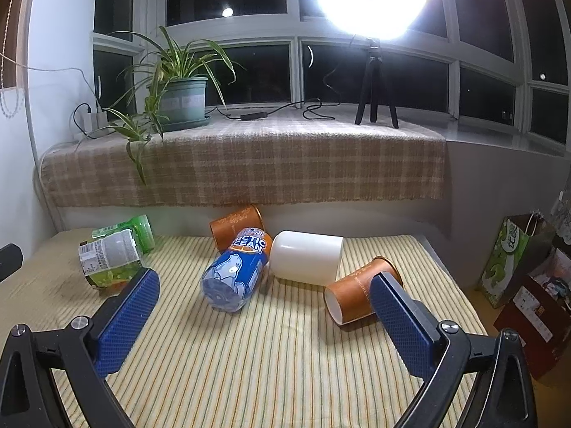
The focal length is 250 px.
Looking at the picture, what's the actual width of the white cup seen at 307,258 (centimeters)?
6.9 centimeters, roughly.

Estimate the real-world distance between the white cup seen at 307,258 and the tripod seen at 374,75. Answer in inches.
Close to 16.3 inches.

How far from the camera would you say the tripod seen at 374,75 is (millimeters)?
470 millimeters.

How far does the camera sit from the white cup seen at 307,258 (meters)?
I'd say 0.328 meters.

